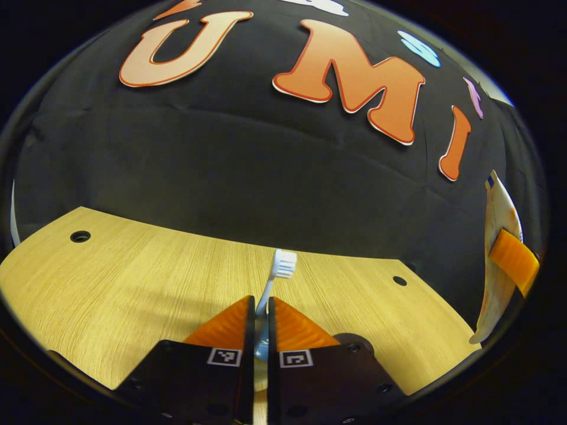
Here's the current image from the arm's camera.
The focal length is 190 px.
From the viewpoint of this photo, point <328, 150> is thirty-nine centimetres away.
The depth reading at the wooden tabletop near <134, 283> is twenty-two centimetres.
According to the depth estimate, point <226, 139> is thirty-four centimetres from the camera.
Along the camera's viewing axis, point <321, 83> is thirty-one centimetres out.
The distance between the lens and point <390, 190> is forty-six centimetres.
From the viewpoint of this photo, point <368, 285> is forty-one centimetres away.
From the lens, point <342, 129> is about thirty-seven centimetres away.
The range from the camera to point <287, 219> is forty-five centimetres.
